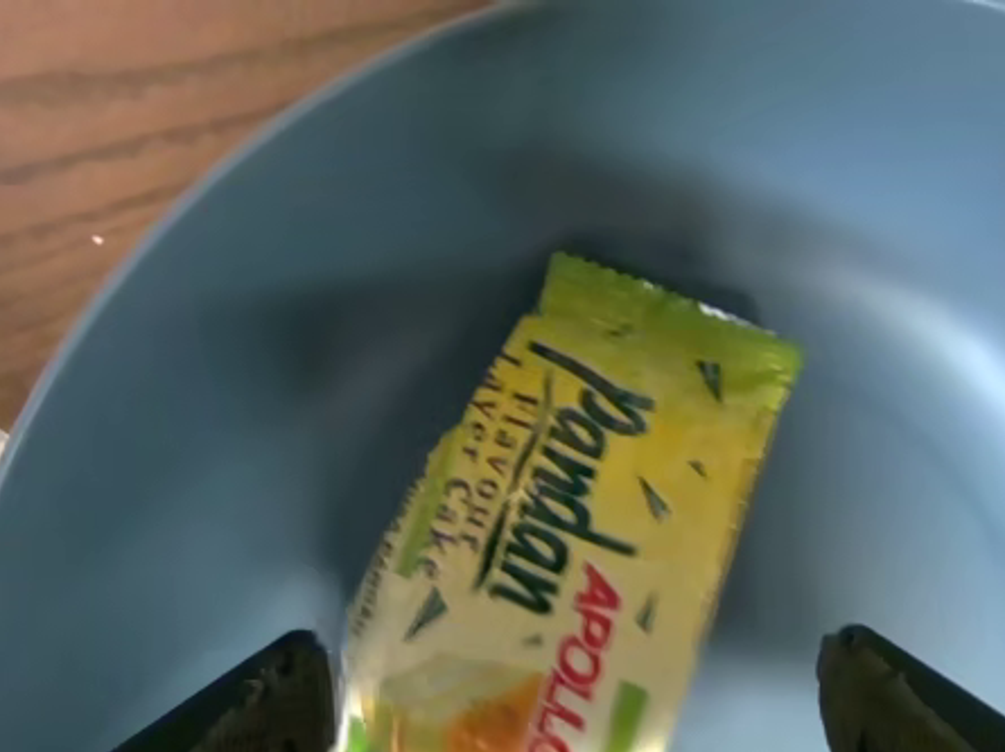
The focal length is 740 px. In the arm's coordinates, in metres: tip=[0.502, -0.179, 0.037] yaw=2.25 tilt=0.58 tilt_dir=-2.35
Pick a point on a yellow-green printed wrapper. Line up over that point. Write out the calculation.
Yellow-green printed wrapper: pixel (565, 543)
Where the gripper would land: (573, 639)
Gap right in the picture: about -0.001 m
Gap up in the picture: about 0.015 m
Picture right, in the arm's axes = (cos(yaw), sin(yaw)) = (cos(2.25), sin(2.25)) = (-0.628, 0.778)
Picture up, in the arm's axes = (-sin(yaw), cos(yaw)) = (-0.778, -0.628)
Move = gap right * picture right + gap up * picture up = -0.001 * (-0.628, 0.778) + 0.015 * (-0.778, -0.628) = (-0.011, -0.010) m
Target = tip + move = (0.502, -0.179) + (-0.011, -0.010) = (0.491, -0.189) m
Distance to move = sqrt((-0.011)^2 + (-0.010)^2) = 0.015 m
Lined up already (within 0.02 m)? 0.015 < 0.02, so yes
